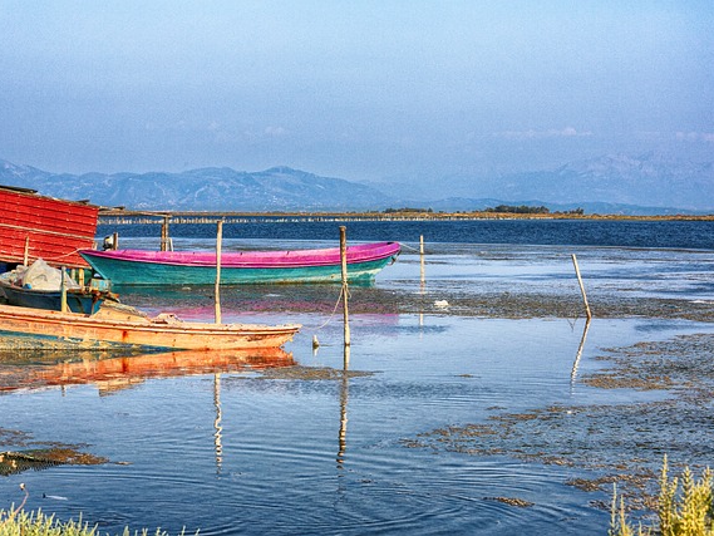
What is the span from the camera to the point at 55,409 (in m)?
16.0

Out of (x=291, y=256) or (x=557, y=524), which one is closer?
(x=557, y=524)

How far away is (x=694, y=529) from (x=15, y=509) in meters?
7.21

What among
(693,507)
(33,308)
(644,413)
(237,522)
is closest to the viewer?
(693,507)

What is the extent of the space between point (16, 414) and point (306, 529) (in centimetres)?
685

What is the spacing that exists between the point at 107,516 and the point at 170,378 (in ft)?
28.2

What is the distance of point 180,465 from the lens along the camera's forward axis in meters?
12.7

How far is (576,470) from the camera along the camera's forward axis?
12.6 metres

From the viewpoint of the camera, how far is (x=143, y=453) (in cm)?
1326

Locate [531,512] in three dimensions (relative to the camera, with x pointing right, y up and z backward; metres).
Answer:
(1.87, -2.62, -10.98)

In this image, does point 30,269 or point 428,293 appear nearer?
point 30,269

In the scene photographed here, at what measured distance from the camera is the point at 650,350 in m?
22.7

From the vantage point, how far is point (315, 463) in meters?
12.9

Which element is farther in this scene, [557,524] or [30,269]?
[30,269]

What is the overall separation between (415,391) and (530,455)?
4751 mm

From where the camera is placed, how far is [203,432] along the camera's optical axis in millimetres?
14543

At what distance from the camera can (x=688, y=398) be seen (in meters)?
17.1

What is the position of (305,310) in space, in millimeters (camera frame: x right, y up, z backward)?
(-1601, -1328, -31872)

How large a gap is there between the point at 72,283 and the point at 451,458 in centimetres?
1358

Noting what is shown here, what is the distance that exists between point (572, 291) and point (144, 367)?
20715 mm

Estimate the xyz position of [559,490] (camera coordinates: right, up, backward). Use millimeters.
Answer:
(2322, -2553, -11778)

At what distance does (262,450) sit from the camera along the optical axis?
13.5 metres

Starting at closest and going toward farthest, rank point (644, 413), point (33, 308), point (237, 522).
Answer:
1. point (237, 522)
2. point (644, 413)
3. point (33, 308)
